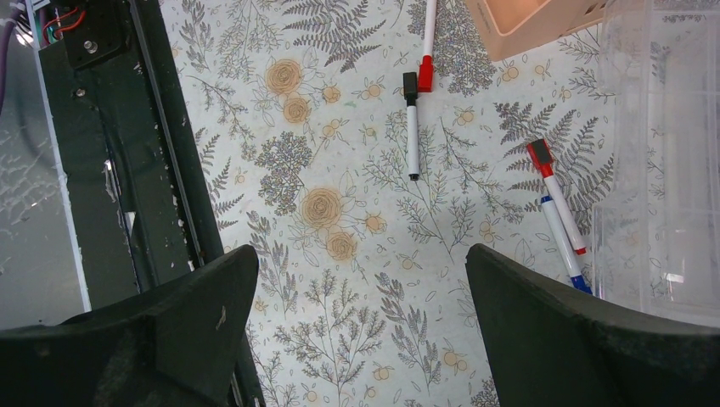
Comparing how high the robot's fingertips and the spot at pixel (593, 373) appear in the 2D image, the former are higher.
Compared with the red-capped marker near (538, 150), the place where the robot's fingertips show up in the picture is lower.
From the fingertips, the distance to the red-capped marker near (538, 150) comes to 240 millimeters.
